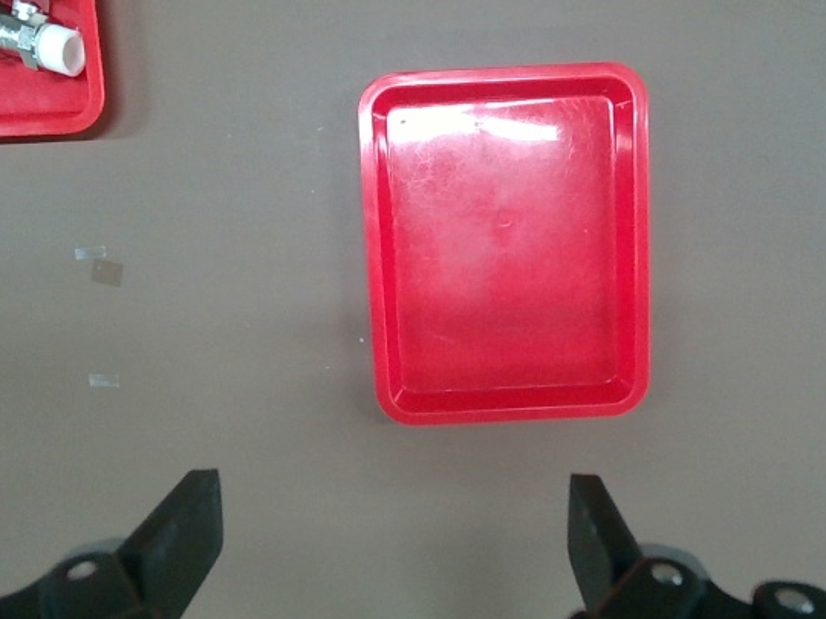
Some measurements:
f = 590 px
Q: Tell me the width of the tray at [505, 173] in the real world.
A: Probably around 26.2 centimeters.
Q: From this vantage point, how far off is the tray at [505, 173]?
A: About 57.2 centimeters.
